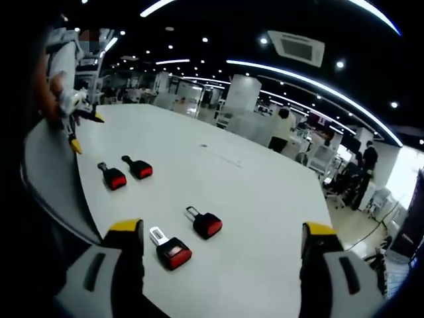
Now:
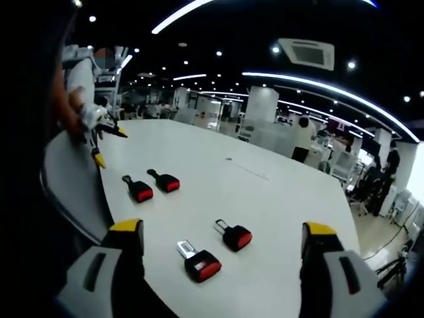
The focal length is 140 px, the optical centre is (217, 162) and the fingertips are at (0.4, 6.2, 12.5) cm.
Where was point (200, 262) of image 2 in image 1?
[172, 249]
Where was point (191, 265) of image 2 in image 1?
[162, 252]
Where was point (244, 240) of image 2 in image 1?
[214, 228]
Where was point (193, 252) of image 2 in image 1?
[164, 239]
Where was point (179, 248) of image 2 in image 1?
[151, 235]
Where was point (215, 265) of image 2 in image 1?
[186, 253]
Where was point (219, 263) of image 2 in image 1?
[190, 251]
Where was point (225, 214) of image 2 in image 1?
[196, 201]
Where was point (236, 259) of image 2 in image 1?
[206, 247]
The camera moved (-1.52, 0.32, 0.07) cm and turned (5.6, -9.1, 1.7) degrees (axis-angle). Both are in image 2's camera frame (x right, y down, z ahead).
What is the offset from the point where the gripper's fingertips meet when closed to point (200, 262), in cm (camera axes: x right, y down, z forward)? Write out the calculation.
Same point in image 1: (172, 249)
Lens distortion: too large to triangulate
Depth by eye ≈ 18.5 cm
Right of the camera ≈ -2.6 cm
Down from the camera ≈ 16.3 cm
From the fingertips = (right, down, depth) - fingertips = (-2.6, 16.3, 18.5) - (0.4, 6.2, 12.5) = (-3.0, 10.1, 6.0) cm
Between the fingers? no
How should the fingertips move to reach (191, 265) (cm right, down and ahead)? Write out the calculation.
Same point in image 1: (162, 252)
Lens distortion: too large to triangulate
Depth by eye ≈ 17.9 cm
Right of the camera ≈ -4.2 cm
Down from the camera ≈ 16.7 cm
From the fingertips = (right, down, depth) - fingertips = (-4.2, 16.7, 17.9) - (0.4, 6.2, 12.5) = (-4.6, 10.5, 5.4) cm
Between the fingers? no
